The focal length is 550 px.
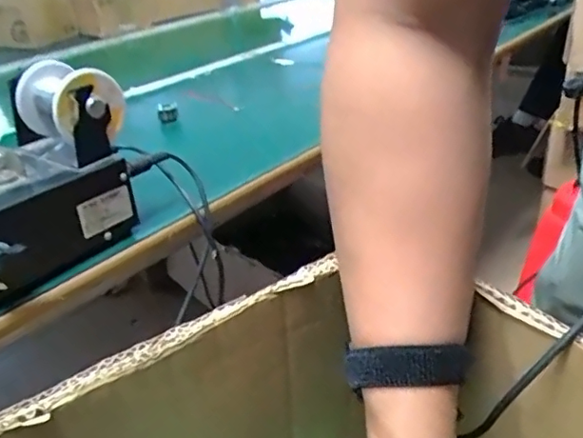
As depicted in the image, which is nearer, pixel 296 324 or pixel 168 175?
pixel 296 324

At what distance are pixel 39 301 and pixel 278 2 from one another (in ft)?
5.85

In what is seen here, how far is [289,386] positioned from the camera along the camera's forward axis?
381 mm

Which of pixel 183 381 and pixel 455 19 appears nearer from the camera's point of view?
pixel 455 19

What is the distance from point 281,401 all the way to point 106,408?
135 millimetres

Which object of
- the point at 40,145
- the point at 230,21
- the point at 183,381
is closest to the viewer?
the point at 183,381

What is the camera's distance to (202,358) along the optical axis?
31.7cm

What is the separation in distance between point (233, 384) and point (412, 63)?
8.63 inches

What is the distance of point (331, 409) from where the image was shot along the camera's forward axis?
16.66 inches

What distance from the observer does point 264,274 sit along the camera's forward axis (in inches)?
53.88

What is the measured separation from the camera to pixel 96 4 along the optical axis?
55.53 inches

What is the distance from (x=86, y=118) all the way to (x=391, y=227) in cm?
28.6

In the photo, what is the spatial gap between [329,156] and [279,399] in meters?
0.18

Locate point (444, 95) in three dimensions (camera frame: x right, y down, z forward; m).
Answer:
(0.076, -0.062, 0.277)

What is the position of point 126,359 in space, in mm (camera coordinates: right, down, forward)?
(-88, 75, 288)

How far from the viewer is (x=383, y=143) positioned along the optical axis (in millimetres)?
271

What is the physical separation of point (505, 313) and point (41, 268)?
0.34 meters

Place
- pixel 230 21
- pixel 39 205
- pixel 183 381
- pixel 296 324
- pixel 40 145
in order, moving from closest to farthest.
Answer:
pixel 183 381 < pixel 296 324 < pixel 39 205 < pixel 40 145 < pixel 230 21

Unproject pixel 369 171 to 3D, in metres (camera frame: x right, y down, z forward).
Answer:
(0.039, -0.023, 0.272)

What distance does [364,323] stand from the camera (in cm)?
29.2

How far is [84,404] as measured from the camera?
277 millimetres

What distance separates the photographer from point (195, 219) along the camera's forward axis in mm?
526
